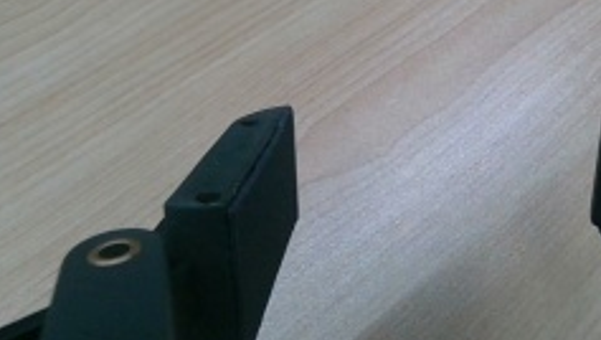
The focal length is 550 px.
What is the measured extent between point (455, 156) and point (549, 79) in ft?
0.131

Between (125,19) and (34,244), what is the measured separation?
86mm

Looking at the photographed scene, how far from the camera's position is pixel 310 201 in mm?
148

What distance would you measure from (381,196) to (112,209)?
0.237ft

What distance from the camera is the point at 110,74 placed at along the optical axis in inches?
7.38

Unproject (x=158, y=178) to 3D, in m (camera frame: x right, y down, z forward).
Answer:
(-0.038, 0.002, 0.161)

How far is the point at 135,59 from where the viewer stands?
190mm

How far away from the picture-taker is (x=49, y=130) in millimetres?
179

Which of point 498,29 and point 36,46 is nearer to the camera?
point 498,29

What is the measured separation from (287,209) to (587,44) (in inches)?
4.68

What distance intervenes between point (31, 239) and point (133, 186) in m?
0.028

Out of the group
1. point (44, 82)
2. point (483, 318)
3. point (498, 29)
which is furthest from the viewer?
point (44, 82)

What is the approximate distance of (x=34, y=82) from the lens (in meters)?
0.191

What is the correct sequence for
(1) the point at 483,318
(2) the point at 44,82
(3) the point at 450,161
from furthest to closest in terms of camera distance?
(2) the point at 44,82 > (3) the point at 450,161 > (1) the point at 483,318

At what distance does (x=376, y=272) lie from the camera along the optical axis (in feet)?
0.439

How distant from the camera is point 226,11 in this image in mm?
195

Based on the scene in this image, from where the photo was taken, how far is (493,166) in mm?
143

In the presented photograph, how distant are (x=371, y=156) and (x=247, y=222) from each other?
0.081m

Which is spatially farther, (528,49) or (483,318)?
(528,49)

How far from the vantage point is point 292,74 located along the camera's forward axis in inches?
6.84

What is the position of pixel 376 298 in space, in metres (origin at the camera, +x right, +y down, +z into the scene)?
(0.018, 0.030, 0.130)

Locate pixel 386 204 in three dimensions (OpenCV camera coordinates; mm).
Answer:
(23, 9, 143)
